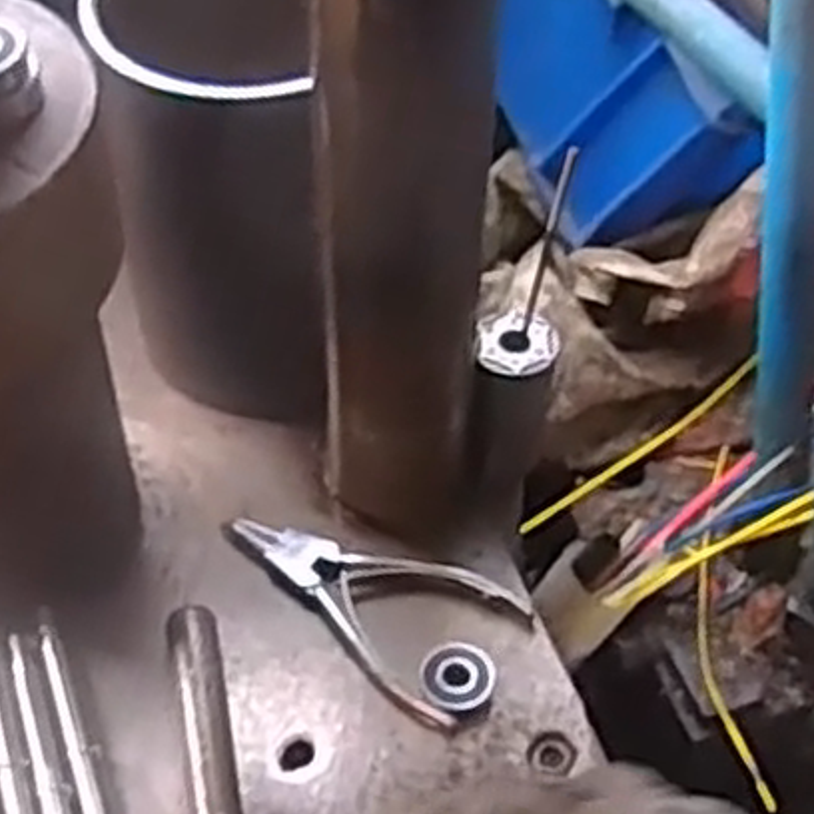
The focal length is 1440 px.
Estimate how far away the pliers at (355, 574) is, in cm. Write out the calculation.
Edges: (227, 522), (495, 682)
Physical size across the line of sight ≈ 13.5 cm
Apparent size = sqrt((495 - 227)^2 + (682 - 522)^2) = 312 px
Distance from the camera = focal length * physical size / apparent size = 1440 * 13.5 / 312 = 62.3 cm
